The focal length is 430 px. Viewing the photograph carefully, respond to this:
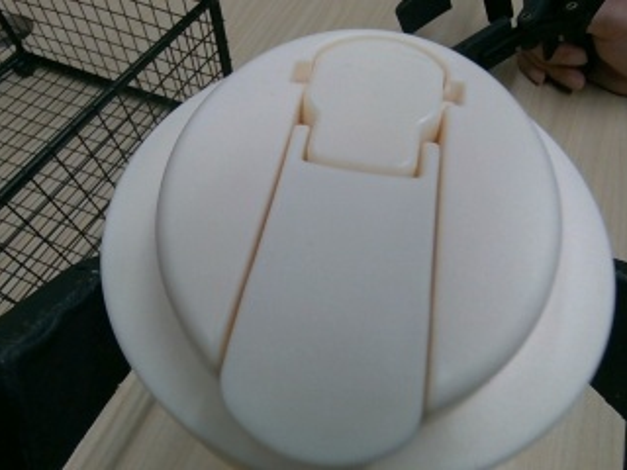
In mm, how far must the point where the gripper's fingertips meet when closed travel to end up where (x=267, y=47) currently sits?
304

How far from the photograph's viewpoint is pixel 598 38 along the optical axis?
278 millimetres

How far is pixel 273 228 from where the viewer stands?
54mm

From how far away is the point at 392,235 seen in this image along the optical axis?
0.053 m

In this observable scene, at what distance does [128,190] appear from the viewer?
0.227ft

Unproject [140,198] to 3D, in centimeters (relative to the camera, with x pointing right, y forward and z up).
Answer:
(-2.8, 6.8, 0.6)

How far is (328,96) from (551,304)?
0.143 ft

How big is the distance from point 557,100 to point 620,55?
4.7 cm

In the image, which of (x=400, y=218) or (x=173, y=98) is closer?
(x=400, y=218)

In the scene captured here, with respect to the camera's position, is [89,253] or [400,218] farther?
[89,253]

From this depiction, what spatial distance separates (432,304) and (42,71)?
40.4 cm

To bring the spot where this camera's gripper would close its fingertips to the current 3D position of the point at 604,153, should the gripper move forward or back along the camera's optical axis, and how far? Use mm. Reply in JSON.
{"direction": "forward", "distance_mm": 182}

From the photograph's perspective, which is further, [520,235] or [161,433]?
[161,433]

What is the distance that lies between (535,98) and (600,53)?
0.155ft

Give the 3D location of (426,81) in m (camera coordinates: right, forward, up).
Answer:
(0.018, 0.067, 0.024)

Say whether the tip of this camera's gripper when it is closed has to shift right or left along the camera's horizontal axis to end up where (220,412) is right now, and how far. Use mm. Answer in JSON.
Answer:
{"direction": "left", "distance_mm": 20}

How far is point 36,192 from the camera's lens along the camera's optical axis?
279 millimetres

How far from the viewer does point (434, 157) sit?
0.196 ft

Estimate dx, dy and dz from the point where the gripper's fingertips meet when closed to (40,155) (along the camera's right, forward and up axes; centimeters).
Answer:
(-11.3, 4.6, 3.8)

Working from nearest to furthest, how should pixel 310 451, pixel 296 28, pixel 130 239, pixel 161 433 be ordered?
pixel 310 451 < pixel 130 239 < pixel 161 433 < pixel 296 28

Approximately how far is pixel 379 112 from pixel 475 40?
22.3 cm

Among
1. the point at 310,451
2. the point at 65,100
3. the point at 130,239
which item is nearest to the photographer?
the point at 310,451

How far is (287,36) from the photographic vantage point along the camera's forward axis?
0.370 m

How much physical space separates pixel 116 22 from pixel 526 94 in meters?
0.358

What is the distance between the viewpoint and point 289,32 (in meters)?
0.372

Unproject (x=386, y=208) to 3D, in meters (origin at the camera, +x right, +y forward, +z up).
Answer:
(0.009, 0.055, 0.003)

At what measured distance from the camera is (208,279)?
51 mm
